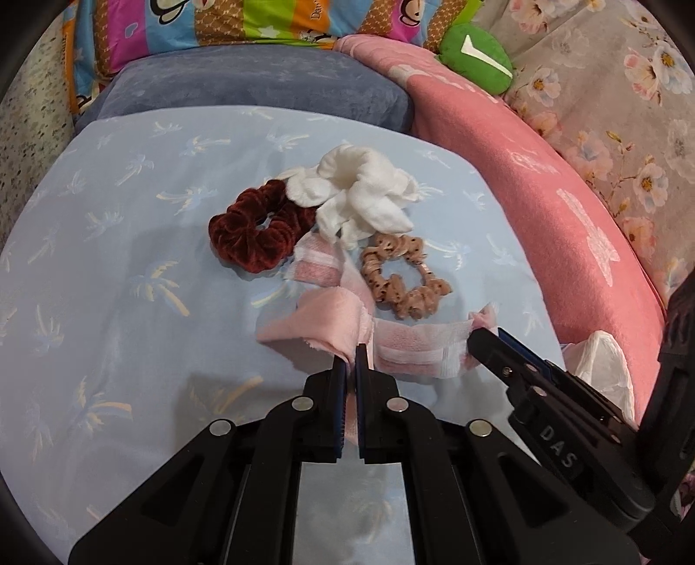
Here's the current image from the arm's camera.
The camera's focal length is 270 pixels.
camera-nearest of the grey-blue cushion at x=260, y=86 and the crumpled white cloth at x=360, y=195: The crumpled white cloth.
depth to the pink blanket at x=564, y=208: 357 mm.
the light blue palm-print sheet at x=130, y=261 depth (from camera): 145 mm.
the point at x=389, y=388 range from camera: 87 mm.
the pink-and-white cloth at x=404, y=347 range from camera: 147 mm.
the point at x=389, y=388 distance from the light blue palm-print sheet at x=130, y=261: 193 mm.
